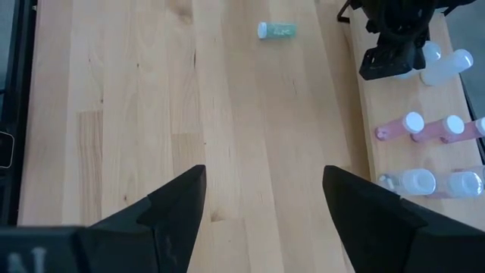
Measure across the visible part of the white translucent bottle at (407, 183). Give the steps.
Real span ≈ 3.1 cm
Edges: (407, 170), (407, 194)
Span in pixels = 194 - 170 = 24 px
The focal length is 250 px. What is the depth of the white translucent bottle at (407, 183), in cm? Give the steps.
Distance from the camera = focal length · real span / span in pixels = 250 · 3.1 / 24 = 32.3 cm
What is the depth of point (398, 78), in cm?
41.0
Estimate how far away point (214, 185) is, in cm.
35.7
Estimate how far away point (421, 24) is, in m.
0.277
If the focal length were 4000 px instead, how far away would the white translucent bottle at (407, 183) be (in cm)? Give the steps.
Distance from the camera = focal length · real span / span in pixels = 4000 · 3.1 / 24 = 516.7 cm
